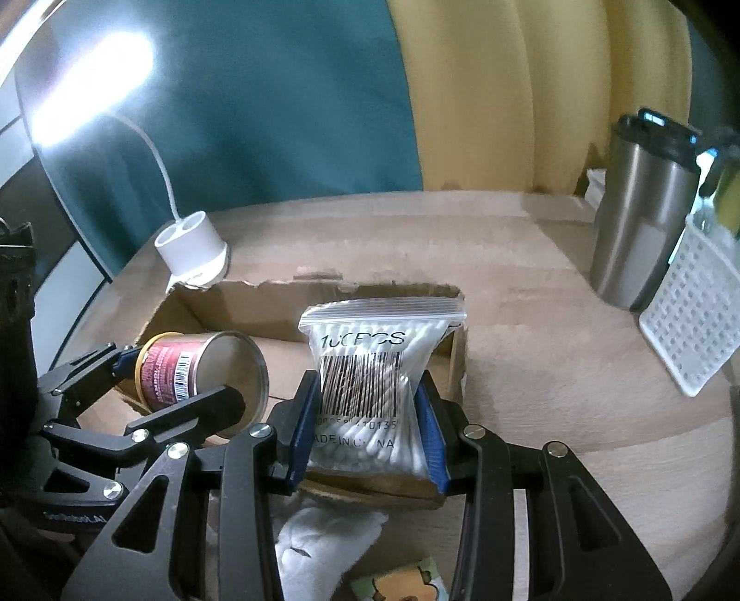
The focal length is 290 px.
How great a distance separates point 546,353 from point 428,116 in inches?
11.72

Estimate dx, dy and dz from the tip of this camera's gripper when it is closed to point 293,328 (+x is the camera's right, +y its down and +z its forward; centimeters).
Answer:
(-6.1, -1.6, 9.6)

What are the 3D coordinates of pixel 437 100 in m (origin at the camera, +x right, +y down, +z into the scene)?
(0.084, -0.242, 0.270)

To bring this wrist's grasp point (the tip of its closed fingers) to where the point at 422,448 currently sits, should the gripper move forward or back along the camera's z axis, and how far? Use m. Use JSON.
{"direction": "back", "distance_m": 0.037}

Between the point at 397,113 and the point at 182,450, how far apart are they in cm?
38.5

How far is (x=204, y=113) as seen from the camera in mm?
322

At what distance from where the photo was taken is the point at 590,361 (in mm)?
170

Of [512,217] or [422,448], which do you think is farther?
[512,217]

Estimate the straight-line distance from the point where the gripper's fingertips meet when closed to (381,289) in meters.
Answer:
0.06

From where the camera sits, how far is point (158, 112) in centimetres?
31.0

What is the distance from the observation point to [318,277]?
0.19 meters

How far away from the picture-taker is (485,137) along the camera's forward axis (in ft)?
0.96

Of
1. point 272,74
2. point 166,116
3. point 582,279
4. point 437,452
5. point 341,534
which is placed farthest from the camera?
point 166,116

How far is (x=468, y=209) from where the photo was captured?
338 mm

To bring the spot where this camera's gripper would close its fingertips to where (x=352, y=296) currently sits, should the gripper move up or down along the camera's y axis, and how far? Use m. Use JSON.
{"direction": "up", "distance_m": 0.041}

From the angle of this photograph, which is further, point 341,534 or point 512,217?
point 512,217

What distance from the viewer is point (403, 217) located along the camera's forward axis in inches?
13.80

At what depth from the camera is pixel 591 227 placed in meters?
0.27

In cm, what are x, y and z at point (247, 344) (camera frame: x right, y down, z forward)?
(-5.9, 2.1, 13.1)

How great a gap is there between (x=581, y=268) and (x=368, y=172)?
1.020ft

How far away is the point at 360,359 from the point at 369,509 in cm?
9.0

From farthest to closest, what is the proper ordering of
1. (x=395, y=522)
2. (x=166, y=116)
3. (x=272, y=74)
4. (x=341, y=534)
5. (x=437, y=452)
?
(x=166, y=116) > (x=272, y=74) > (x=395, y=522) > (x=341, y=534) > (x=437, y=452)

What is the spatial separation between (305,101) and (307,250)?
0.681 feet

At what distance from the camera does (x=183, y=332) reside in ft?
0.79

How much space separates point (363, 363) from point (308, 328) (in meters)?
0.04

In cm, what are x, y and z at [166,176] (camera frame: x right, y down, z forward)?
(-25.8, -16.2, 27.2)

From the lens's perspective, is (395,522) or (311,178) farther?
(311,178)
